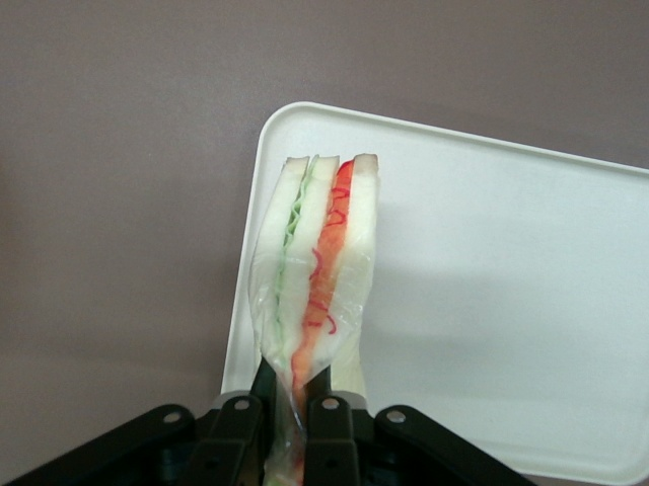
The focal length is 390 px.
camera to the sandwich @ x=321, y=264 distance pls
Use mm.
150 mm.
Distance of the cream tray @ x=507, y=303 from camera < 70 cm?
Yes.
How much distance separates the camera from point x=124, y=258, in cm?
30.5 cm.
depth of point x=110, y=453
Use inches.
3.7 in.
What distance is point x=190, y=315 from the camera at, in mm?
313 mm.
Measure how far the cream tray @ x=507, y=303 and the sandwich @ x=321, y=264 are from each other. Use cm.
23.3 cm.
